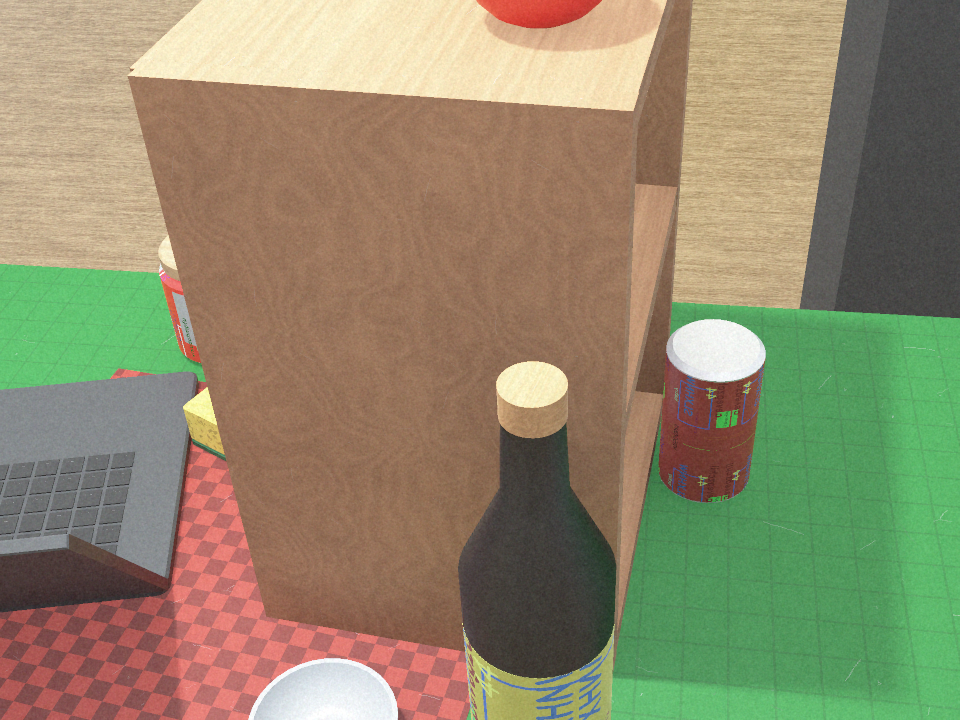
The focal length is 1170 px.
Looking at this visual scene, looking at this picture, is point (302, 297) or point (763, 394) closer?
point (302, 297)

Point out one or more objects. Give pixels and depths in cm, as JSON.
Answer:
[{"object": "can", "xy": [710, 409], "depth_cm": 78.1}]

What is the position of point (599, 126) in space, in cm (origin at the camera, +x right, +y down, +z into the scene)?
(5.0, -9.8, 49.4)

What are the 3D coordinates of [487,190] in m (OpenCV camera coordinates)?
(0.003, -0.076, 0.527)

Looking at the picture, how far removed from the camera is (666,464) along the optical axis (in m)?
0.839

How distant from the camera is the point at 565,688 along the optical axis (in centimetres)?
56.3

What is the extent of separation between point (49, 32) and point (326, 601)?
3.682m

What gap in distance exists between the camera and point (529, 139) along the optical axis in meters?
0.506

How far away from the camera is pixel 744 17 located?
3.761 metres

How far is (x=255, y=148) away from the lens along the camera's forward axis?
544 millimetres

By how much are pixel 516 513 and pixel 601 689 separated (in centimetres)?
12.6

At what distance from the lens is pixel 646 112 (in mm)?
764

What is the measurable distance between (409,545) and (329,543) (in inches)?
2.08

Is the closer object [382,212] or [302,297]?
[382,212]

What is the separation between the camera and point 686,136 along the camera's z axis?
10.417ft

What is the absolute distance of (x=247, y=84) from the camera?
52.3 centimetres

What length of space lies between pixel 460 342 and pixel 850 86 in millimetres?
1421

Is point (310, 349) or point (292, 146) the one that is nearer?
point (292, 146)
